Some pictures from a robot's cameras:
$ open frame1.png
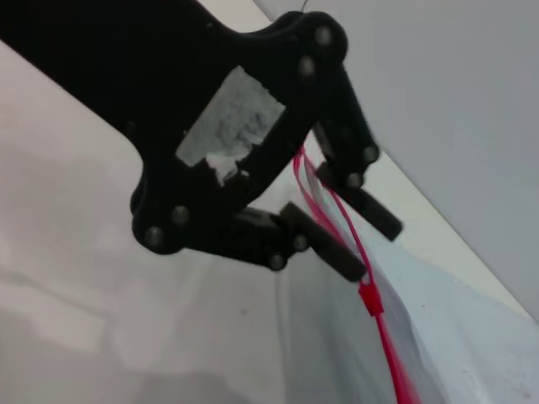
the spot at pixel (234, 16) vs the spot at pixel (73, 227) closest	The spot at pixel (73, 227).
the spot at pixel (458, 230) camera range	0.462 metres.
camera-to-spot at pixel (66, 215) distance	0.332 metres.
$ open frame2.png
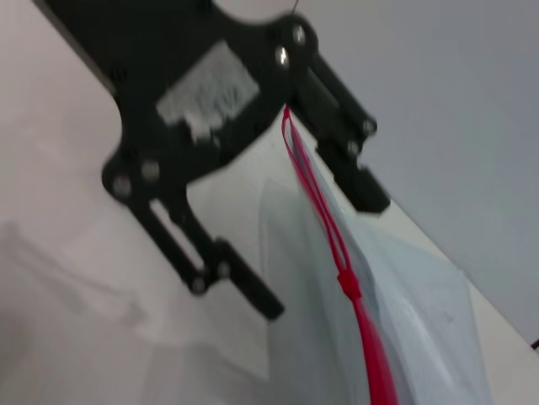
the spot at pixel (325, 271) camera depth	0.365 metres.
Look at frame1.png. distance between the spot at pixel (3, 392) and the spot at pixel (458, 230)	0.326 metres.
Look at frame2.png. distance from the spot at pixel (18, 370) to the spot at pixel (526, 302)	0.355 metres.
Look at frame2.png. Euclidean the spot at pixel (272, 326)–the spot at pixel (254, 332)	0.014 metres.
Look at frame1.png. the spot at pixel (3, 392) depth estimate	0.257 metres.
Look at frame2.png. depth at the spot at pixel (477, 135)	0.402 metres.
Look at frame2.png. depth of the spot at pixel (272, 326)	0.316 metres.
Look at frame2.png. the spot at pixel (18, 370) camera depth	0.238 metres.
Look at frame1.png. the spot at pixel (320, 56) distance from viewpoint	0.132 metres.
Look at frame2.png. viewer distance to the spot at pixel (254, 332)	0.307 metres.
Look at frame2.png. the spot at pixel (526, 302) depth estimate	0.402 metres.
